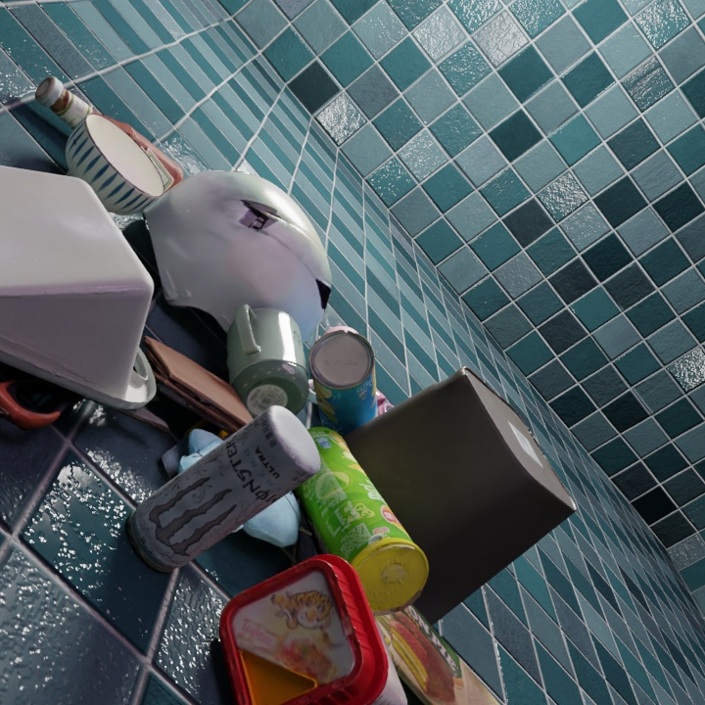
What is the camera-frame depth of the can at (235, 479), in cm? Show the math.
Edges: (135, 551), (307, 429)
Actual span across the line of sight ≈ 15.5 cm
Apparent span = √((307 − 135)² + (551 − 429)²) = 211 px
Focal length ≈ 900 px
Distance from the camera = focal length × actual span / apparent span = 900 × 15.5 / 211 = 66.1 cm
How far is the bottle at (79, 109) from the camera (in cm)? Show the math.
Edges: (37, 85), (182, 179)
Actual span across the line of sight ≈ 20.6 cm
Apparent span = √((182 − 37)² + (179 − 85)²) = 173 px
Distance from the camera = focal length × actual span / apparent span = 900 × 20.6 / 173 = 107.2 cm
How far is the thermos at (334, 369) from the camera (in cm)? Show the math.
Edges: (338, 326), (338, 414)
Actual span across the line of sight ≈ 12.0 cm
Apparent span = 414 − 326 = 88 px
Distance from the camera = focal length × actual span / apparent span = 900 × 12.0 / 88 = 122.7 cm
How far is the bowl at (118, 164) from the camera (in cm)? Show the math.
Edges: (74, 128), (154, 202)
Actual span across the line of sight ≈ 11.9 cm
Apparent span = √((154 − 74)² + (202 − 128)²) = 109 px
Distance from the camera = focal length × actual span / apparent span = 900 × 11.9 / 109 = 98.3 cm
